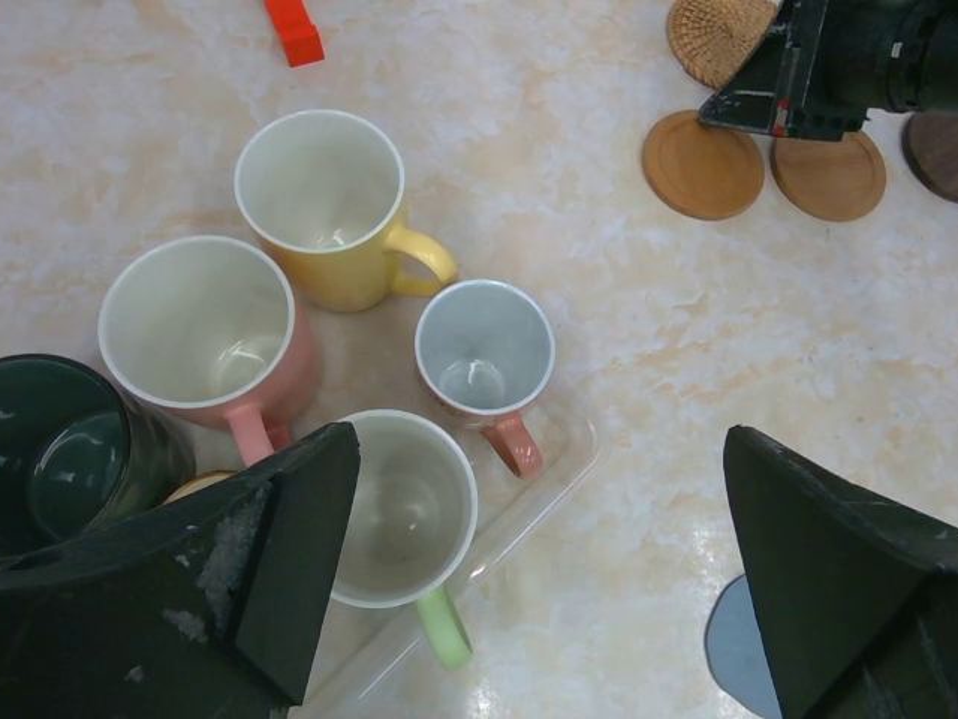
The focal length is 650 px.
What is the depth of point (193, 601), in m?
0.08
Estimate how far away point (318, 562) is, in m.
0.12
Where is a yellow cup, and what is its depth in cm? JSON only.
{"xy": [327, 202], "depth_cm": 39.3}
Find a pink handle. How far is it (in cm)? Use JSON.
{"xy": [515, 448], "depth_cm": 31.9}
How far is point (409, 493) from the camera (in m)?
0.37
